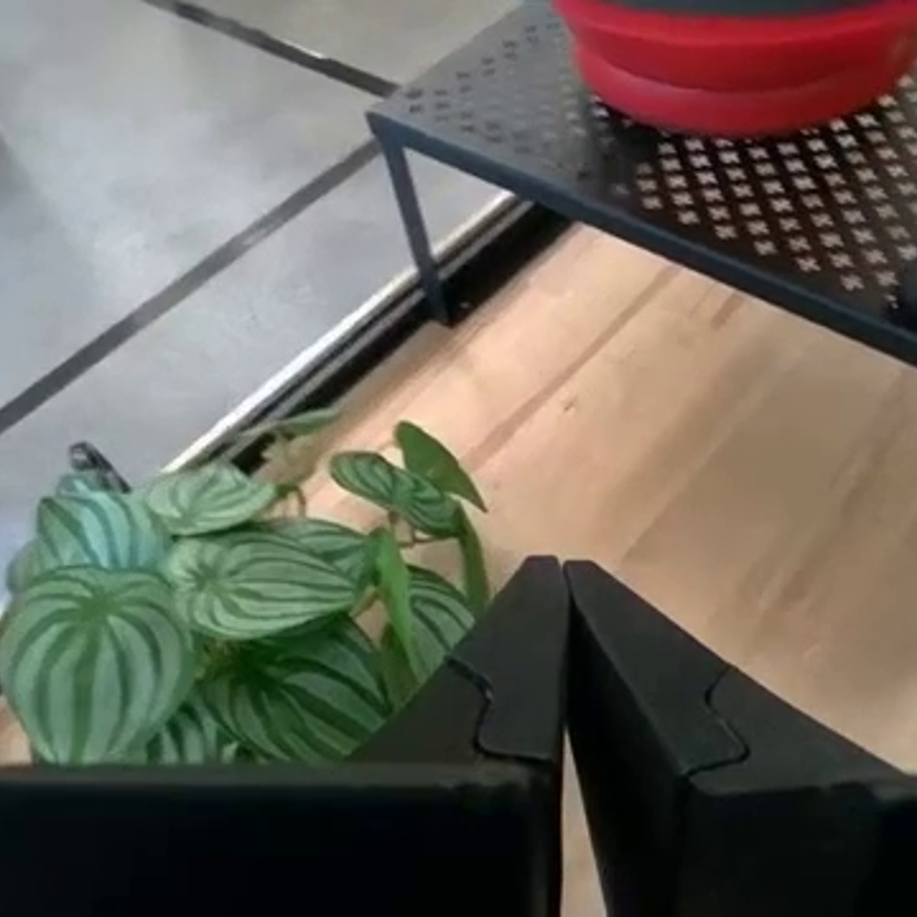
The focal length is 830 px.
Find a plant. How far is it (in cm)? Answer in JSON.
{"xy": [187, 648], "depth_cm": 22.6}
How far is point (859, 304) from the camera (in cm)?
26.4
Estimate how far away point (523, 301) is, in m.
0.484
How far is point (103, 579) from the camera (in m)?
0.239
